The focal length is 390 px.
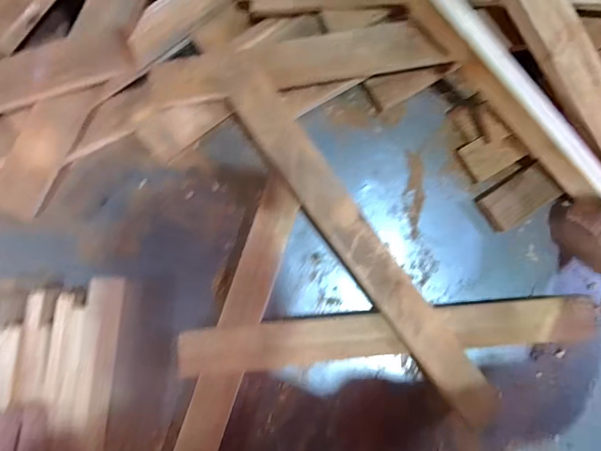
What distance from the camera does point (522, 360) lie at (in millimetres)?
485

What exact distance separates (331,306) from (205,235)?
0.621ft

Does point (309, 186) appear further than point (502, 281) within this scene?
No

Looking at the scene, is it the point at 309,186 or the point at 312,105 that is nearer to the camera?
the point at 309,186

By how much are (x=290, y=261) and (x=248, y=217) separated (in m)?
0.09

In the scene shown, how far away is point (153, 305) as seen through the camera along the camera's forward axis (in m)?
0.51

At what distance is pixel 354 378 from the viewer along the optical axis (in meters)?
0.49

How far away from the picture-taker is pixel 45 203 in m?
0.50

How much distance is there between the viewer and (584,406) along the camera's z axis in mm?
479

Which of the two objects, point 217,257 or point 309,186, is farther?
point 217,257

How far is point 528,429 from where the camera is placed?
475mm

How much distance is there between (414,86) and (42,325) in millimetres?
555

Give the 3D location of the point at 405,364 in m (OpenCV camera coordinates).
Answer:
(0.132, 0.175, 0.486)

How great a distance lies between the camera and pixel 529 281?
0.50 m

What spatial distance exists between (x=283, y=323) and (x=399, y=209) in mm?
212

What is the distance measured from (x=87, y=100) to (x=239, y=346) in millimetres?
353

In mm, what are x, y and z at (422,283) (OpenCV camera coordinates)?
(158, 76, 500)

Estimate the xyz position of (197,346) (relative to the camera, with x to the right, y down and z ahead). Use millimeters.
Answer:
(-120, 141, 450)

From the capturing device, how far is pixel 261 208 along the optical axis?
1.609 ft

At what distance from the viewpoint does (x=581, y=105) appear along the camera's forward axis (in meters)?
0.43

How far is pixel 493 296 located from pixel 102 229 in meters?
0.52
